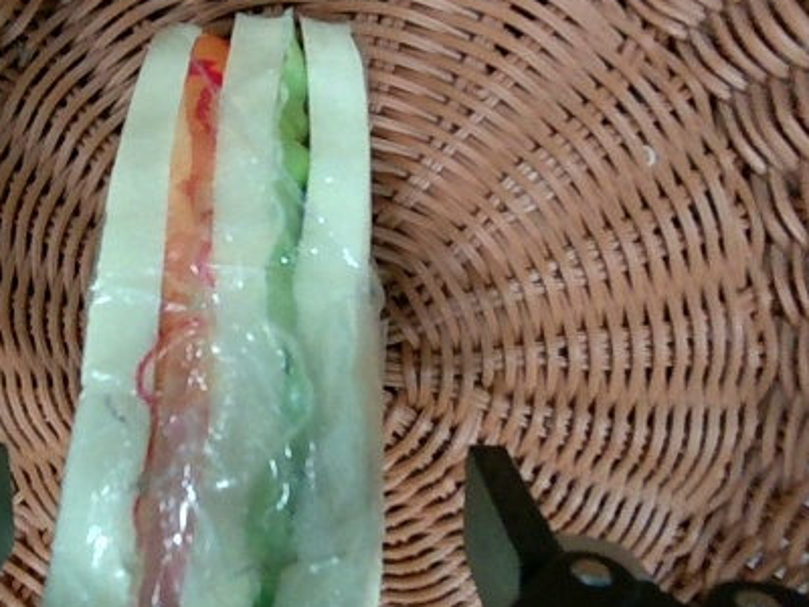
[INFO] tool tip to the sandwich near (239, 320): 46 mm.
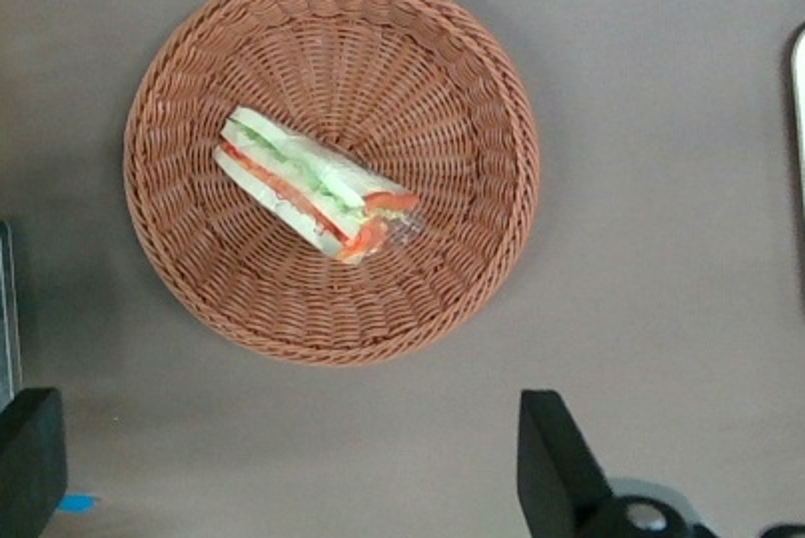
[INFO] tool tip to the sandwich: 338 mm.
